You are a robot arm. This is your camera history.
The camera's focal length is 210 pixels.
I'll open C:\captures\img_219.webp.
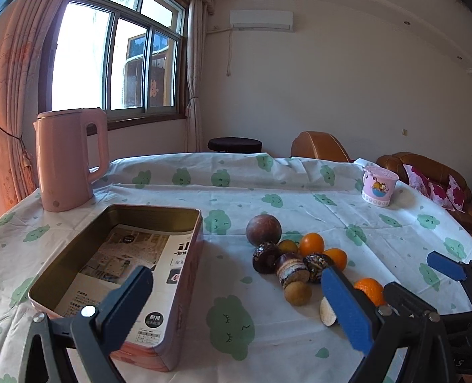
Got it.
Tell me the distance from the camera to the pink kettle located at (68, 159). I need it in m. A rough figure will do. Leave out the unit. 0.32
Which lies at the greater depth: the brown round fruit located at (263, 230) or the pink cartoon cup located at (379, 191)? pink cartoon cup
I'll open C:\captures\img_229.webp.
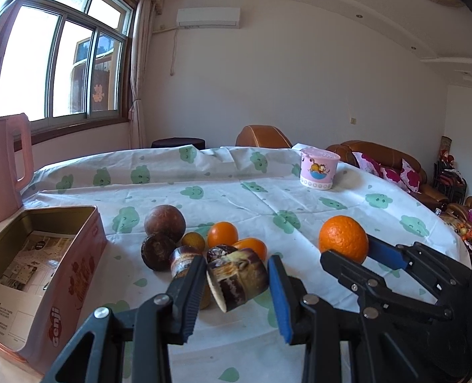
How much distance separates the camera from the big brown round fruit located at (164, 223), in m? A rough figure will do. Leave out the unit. 0.20
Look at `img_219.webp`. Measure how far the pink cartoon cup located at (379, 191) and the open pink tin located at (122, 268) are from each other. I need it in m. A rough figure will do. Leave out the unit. 0.55
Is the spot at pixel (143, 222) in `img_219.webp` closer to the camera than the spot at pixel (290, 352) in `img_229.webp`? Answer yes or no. no
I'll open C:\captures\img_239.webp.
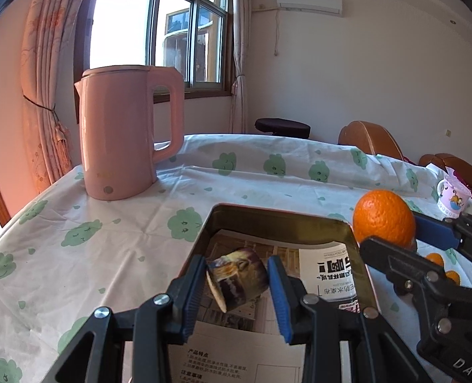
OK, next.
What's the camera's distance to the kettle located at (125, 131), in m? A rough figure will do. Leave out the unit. 0.27
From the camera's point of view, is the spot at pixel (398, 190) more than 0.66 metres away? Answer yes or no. no
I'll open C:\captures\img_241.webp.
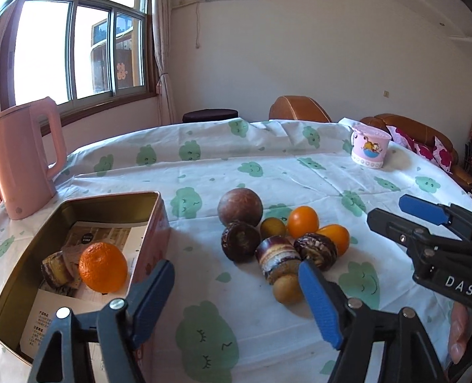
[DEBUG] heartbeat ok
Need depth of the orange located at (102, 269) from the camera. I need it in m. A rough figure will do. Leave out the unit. 0.13
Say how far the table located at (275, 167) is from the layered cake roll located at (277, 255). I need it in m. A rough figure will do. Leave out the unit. 0.24
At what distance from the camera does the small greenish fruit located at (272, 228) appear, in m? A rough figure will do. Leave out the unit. 0.20
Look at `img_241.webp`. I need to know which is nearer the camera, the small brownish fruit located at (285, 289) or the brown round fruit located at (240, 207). small brownish fruit
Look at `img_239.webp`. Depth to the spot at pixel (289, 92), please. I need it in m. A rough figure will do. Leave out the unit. 2.22
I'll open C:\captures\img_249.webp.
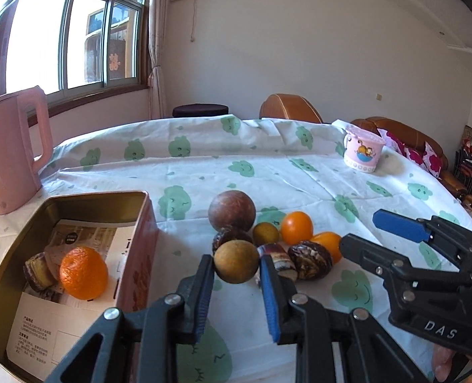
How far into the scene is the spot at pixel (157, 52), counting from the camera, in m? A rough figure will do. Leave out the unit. 1.75
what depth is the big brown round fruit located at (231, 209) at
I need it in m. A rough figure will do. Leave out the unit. 0.19
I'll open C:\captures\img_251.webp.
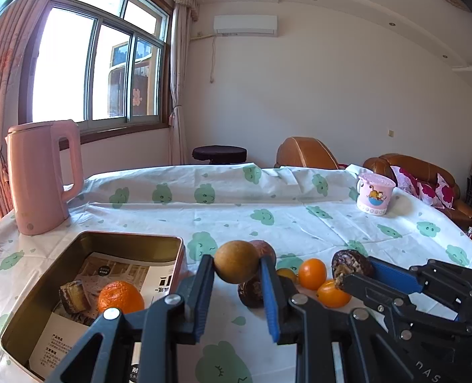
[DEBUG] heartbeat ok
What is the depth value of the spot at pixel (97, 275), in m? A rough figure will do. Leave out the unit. 0.20
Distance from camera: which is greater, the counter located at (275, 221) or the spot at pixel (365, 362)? counter located at (275, 221)
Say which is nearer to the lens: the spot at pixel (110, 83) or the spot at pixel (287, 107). spot at pixel (110, 83)
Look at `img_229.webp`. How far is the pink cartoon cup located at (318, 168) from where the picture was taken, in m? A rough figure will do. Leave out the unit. 0.44
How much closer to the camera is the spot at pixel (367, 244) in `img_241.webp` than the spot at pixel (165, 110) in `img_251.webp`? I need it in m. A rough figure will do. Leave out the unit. 1.97
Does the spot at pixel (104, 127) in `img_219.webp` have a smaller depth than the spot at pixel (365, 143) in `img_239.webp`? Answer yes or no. yes
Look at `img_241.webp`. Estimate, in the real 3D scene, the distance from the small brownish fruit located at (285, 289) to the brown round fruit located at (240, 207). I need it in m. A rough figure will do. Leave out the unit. 0.09
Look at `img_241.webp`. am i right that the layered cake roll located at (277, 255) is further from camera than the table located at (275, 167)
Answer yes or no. no
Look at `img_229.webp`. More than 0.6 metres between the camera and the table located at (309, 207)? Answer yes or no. no
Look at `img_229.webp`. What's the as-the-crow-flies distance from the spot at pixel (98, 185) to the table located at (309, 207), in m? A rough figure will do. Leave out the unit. 0.43
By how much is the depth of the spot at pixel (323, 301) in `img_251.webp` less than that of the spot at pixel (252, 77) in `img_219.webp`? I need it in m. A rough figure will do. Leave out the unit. 2.12
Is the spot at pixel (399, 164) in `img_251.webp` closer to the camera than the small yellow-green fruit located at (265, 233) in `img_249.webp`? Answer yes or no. no
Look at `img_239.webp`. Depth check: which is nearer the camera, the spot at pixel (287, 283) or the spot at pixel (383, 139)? spot at pixel (287, 283)
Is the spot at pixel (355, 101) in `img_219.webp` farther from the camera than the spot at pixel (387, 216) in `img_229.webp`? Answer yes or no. yes
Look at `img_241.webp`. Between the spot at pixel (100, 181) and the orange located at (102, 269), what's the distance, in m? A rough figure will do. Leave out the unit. 0.25
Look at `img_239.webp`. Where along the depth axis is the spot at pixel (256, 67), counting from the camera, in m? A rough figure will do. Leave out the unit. 2.21
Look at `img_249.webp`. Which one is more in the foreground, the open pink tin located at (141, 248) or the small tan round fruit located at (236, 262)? small tan round fruit
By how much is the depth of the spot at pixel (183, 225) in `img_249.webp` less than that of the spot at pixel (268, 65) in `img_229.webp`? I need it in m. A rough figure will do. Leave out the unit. 1.98
